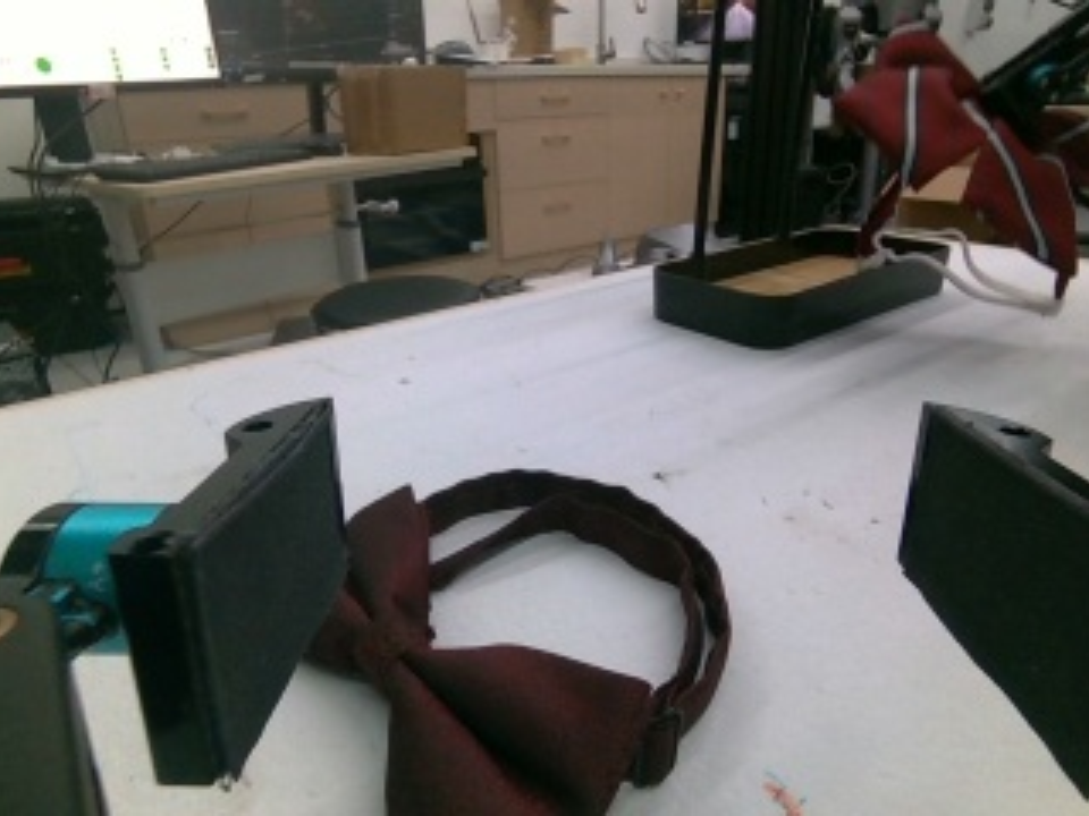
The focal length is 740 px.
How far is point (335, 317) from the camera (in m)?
1.27
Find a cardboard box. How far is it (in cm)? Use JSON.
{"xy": [403, 100], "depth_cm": 157.6}
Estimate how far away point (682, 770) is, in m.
0.16
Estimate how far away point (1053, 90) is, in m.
0.34
